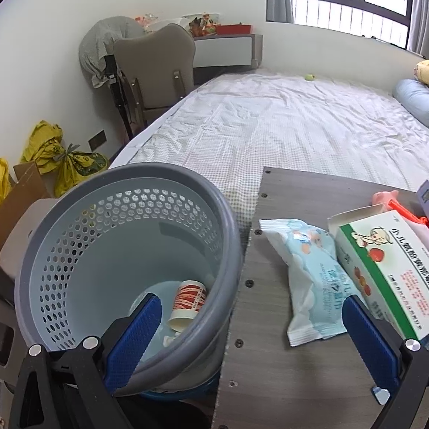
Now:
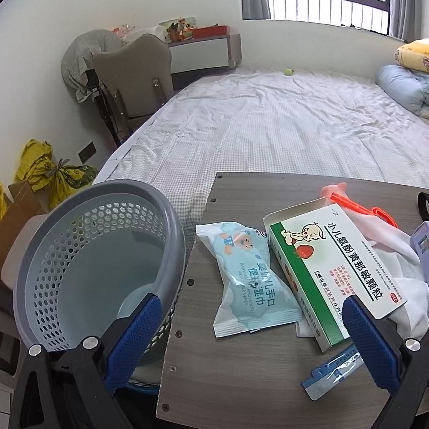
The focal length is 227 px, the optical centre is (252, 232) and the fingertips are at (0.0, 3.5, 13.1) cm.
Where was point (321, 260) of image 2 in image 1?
[392, 264]
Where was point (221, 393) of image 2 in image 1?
[291, 406]
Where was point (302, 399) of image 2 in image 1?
[372, 405]
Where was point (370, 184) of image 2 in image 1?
[412, 195]
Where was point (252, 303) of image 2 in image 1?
[331, 307]
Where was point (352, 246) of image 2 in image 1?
[415, 252]
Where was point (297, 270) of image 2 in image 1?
[372, 273]
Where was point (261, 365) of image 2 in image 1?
[333, 373]
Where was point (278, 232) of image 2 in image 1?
[348, 234]
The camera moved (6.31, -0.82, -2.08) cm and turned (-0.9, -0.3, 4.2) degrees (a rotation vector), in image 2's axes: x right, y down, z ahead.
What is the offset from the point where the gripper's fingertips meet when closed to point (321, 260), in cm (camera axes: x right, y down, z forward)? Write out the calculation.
In image 1: (392, 264)
Lens distortion: too large to triangulate
Depth ≈ 18.6 cm
Right of the camera ≈ 5.8 cm
Down from the camera ≈ 2.4 cm
From the fingertips = (right, down, depth) - fingertips = (5.8, 2.4, 18.6) - (0.0, 3.5, 13.1) = (5.8, -1.1, 5.5) cm
Between the fingers? no
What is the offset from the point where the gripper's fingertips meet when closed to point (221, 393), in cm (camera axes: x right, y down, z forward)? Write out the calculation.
In image 1: (291, 406)
Lens distortion: too large to triangulate
Depth ≈ 14.9 cm
Right of the camera ≈ -2.5 cm
Down from the camera ≈ 13.0 cm
From the fingertips = (right, down, depth) - fingertips = (-2.5, 13.0, 14.9) - (0.0, 3.5, 13.1) = (-2.5, 9.5, 1.8) cm
Between the fingers? no
